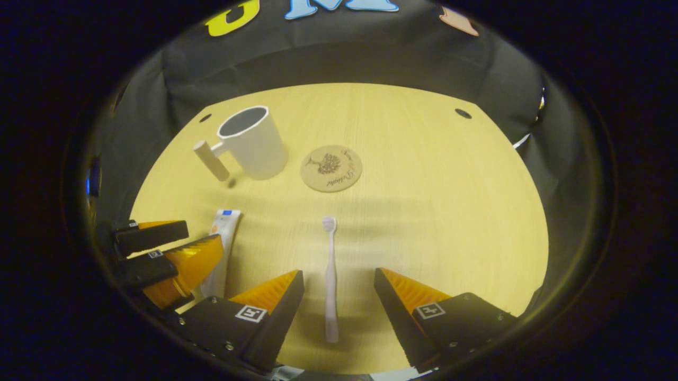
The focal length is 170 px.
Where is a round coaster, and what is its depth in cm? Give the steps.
Location: (332, 164)
Endpoints: (301, 169), (362, 169)
Size in pixels = 362 - 301 = 61 px
Actual size ≈ 7.6 cm
Distance = focal length × actual size / size in pixels = 170 × 7.6 / 61 = 21.2 cm
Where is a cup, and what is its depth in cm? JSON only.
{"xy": [248, 134], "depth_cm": 14.3}
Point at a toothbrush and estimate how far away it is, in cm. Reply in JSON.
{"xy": [328, 221], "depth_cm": 17.9}
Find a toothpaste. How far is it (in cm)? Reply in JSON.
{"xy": [224, 224], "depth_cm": 16.9}
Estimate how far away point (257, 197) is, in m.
0.200
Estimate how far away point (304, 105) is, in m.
0.322
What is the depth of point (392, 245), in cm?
16.1
